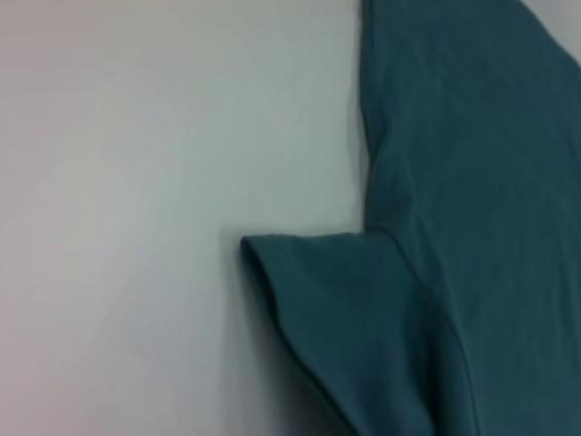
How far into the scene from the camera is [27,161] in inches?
7.19

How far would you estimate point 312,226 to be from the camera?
0.849 ft

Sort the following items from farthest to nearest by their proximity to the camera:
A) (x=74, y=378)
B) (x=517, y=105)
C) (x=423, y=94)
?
(x=517, y=105), (x=423, y=94), (x=74, y=378)

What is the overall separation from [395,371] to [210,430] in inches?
3.55

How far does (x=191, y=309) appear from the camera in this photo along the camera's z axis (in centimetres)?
19.8

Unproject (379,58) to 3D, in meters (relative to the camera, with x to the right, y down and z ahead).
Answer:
(0.052, -0.094, 0.370)

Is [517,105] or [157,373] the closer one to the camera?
[157,373]

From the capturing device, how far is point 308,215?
0.853ft

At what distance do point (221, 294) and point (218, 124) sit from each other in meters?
0.074

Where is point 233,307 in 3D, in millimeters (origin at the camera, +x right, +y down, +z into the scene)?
(-19, 31, 210)

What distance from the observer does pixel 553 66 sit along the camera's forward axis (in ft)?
2.027

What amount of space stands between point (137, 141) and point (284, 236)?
0.066 meters

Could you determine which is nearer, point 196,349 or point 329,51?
point 196,349

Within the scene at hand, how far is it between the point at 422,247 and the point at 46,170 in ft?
0.573

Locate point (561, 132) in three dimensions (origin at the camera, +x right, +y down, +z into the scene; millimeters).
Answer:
(231, -73, 540)

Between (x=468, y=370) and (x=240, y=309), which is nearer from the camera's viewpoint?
(x=240, y=309)

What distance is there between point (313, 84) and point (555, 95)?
360 mm

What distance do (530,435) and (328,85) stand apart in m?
0.195

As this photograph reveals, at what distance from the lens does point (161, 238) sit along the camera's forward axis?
20.3cm

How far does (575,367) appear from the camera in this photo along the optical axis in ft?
1.171

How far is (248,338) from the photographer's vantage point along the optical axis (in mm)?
209

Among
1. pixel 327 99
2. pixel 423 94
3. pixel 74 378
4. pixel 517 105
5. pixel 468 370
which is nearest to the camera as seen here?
pixel 74 378

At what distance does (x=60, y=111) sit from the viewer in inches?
7.81
